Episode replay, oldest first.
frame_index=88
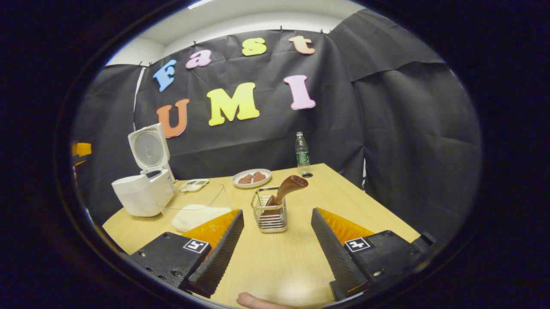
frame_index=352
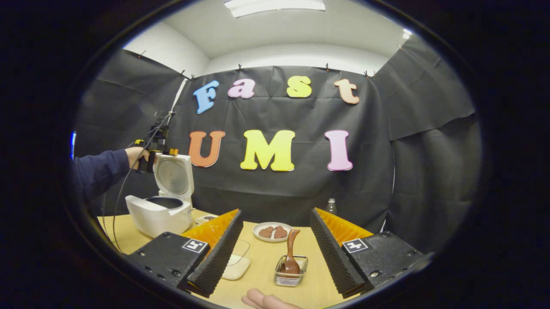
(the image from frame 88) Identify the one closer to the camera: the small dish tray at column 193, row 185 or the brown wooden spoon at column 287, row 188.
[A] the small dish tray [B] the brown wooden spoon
[B] the brown wooden spoon
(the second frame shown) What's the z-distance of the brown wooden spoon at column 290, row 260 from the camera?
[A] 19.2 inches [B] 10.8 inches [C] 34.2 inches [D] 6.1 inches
[B] 10.8 inches
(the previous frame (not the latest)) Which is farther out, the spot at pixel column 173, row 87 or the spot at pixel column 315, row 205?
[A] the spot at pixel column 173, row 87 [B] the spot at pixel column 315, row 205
[A] the spot at pixel column 173, row 87
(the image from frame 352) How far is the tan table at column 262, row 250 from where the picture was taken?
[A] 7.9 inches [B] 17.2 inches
[B] 17.2 inches
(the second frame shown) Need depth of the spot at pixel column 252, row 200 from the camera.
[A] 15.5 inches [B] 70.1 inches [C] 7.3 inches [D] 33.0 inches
[D] 33.0 inches
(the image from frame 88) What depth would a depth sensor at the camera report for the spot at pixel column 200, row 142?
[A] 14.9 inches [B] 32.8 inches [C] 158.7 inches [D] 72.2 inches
[B] 32.8 inches
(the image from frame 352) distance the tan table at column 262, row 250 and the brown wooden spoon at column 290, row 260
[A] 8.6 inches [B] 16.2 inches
[A] 8.6 inches
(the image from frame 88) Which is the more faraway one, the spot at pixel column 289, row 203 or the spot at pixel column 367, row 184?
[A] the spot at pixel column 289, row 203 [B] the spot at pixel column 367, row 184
[B] the spot at pixel column 367, row 184
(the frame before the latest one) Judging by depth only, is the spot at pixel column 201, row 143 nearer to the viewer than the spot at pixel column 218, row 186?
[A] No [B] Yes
[A] No
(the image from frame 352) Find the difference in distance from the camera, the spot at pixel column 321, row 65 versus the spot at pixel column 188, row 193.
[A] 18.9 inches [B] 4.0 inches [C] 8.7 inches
[A] 18.9 inches
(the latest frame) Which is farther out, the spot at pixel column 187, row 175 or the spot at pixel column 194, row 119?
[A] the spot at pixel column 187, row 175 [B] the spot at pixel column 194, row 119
[B] the spot at pixel column 194, row 119
